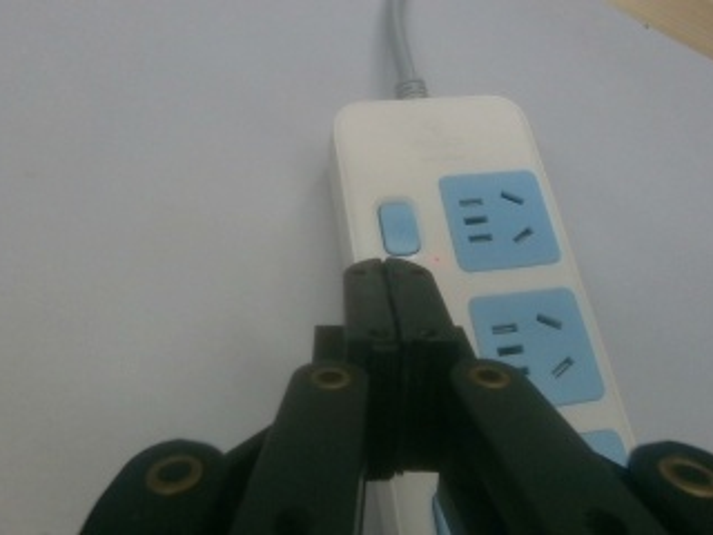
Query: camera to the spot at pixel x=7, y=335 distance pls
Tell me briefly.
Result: Around 153mm.
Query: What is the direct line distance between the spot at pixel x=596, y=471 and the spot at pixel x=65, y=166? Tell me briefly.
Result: Around 193mm.
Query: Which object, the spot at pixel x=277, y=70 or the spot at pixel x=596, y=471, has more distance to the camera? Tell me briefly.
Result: The spot at pixel x=277, y=70 is more distant.
